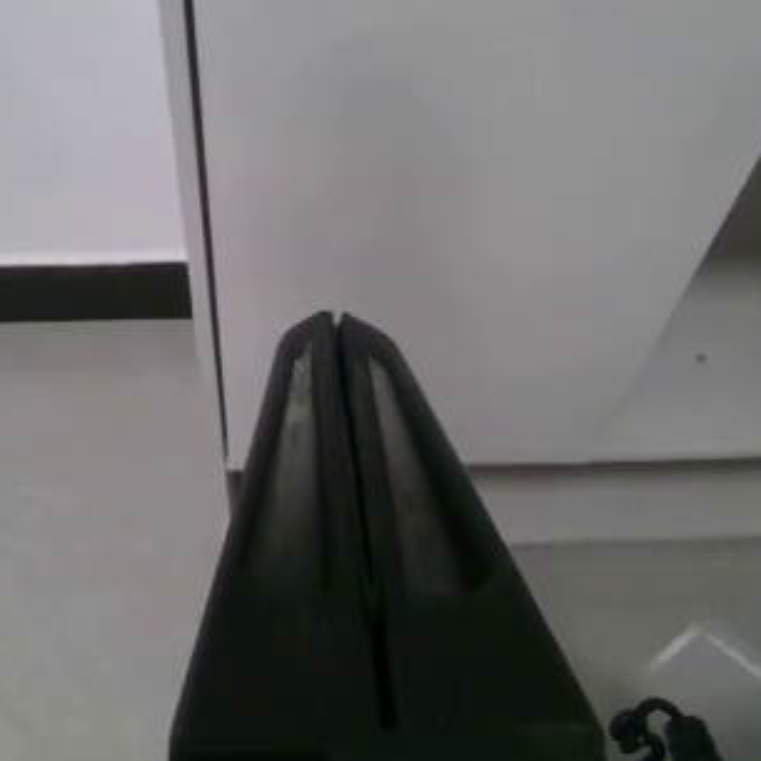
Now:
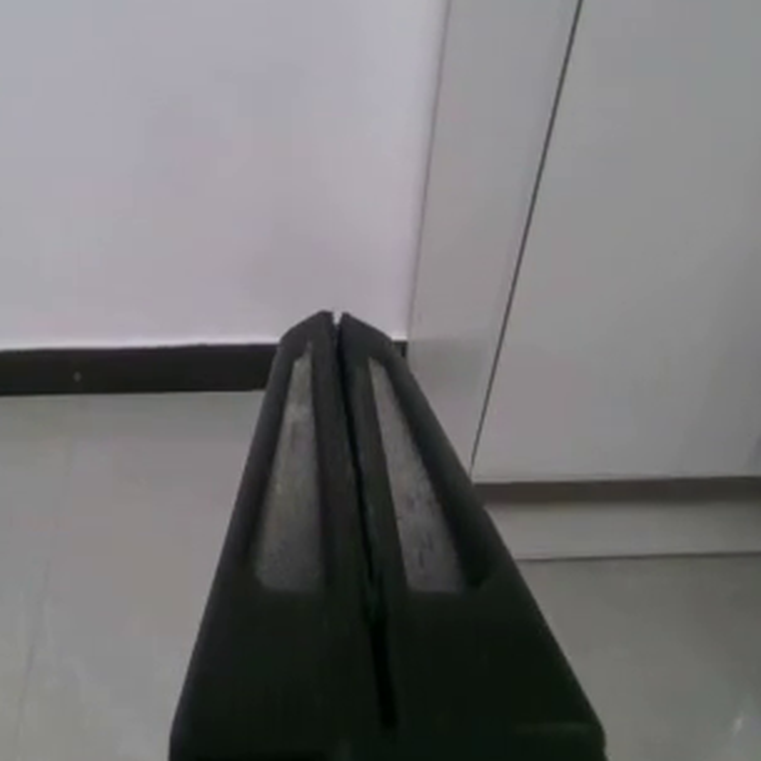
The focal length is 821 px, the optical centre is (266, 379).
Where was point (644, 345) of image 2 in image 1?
[414, 299]
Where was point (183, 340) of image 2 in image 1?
out of view
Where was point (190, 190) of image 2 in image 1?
out of view
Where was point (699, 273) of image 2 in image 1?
[475, 194]
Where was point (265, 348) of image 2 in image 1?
[34, 273]
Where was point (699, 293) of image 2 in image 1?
[480, 224]
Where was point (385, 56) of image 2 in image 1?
out of view
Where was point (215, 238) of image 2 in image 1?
out of view
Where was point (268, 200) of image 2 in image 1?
out of view
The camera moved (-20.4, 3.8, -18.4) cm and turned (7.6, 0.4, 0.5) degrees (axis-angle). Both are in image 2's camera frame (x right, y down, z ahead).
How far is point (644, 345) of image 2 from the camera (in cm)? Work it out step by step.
In image 1: (414, 299)
Lens distortion: small
With the camera's turn undone = (414, 299) rotated by (-7.6, -0.4, -0.5) degrees = (407, 407)
Parallax in x = 407 − 644 = -237 px
Pixels from centre = 407 − 266 = 141 px
Depth = (focal length × move right − pixels from centre × move ahead) ÷ parallax = (821 × (-20.4) − 141 × (-18.4)) ÷ (-237) = (-16748.4 − (-2594.4)) ÷ (-237) = -14154 ÷ (-237) = 59.7 cm
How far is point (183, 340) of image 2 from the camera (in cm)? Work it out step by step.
In image 1: out of view, so can't triangulate
Estimated depth ≈ 88.9 cm
